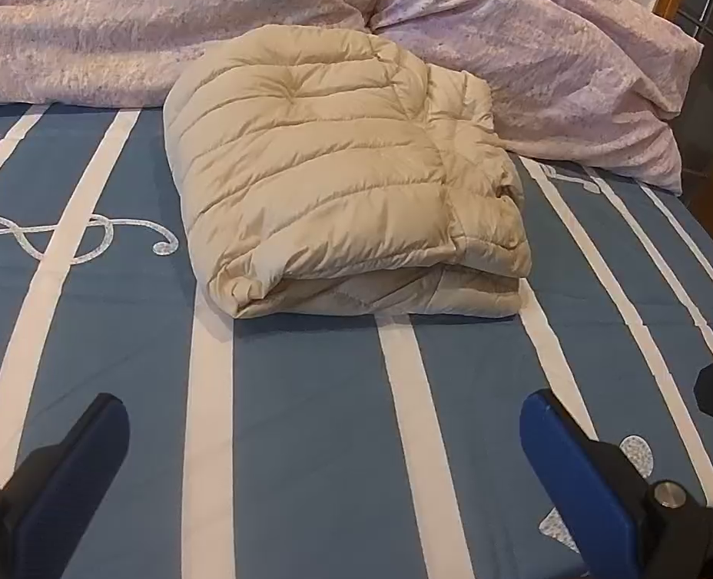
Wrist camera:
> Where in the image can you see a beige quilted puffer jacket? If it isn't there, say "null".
(341, 173)
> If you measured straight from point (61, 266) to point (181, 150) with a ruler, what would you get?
Roughly 0.136 m in a straight line.
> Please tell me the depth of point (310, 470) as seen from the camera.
Point (310, 470) sits about 0.258 m away.
